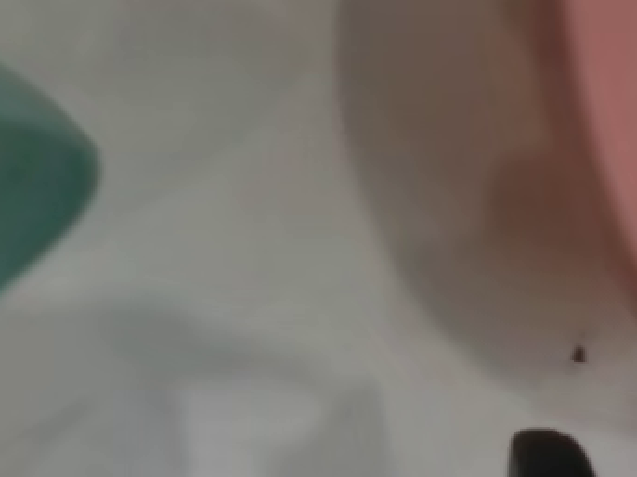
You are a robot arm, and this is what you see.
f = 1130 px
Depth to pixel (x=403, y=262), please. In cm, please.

31.0

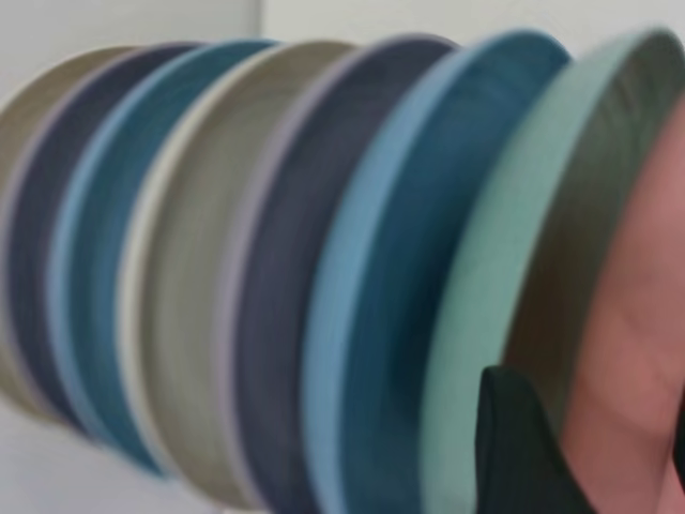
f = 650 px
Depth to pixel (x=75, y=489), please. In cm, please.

39.0

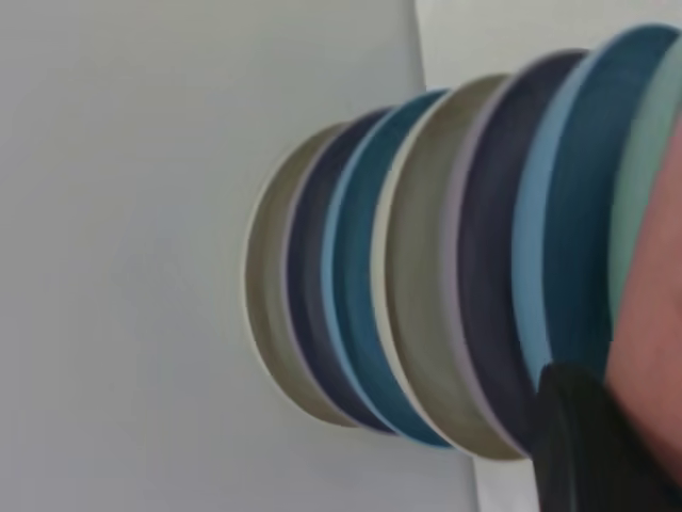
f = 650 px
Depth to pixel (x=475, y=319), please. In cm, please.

26.1

